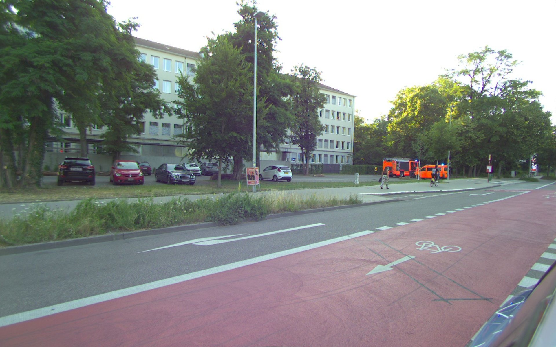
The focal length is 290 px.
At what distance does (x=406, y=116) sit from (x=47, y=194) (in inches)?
2447

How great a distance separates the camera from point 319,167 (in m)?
49.7

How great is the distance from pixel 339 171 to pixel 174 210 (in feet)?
157

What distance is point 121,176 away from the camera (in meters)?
17.8

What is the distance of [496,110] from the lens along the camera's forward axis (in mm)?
50885

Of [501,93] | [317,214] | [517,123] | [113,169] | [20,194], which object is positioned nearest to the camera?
[317,214]

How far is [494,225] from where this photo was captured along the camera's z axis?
7.81 m

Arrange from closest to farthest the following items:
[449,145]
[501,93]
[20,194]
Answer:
1. [20,194]
2. [449,145]
3. [501,93]

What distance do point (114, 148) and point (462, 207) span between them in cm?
3048

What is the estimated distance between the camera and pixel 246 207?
861 centimetres

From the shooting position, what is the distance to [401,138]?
6531cm

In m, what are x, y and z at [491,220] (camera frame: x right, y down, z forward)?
(6.52, 1.44, 8.61)

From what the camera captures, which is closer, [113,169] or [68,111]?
[68,111]

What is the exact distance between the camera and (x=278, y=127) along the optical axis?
22.6 m

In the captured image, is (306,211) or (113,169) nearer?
(306,211)

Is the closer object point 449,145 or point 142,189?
point 142,189

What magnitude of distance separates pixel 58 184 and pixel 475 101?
5491 centimetres

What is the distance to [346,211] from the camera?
10332 millimetres

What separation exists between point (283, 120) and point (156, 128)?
2855cm

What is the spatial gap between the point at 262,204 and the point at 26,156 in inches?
465

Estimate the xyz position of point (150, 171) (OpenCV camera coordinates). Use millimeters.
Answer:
(-12900, 141, 29866)

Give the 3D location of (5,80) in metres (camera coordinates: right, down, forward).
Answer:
(-10.26, -3.29, 10.96)

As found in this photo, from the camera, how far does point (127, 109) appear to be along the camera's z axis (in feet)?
96.1
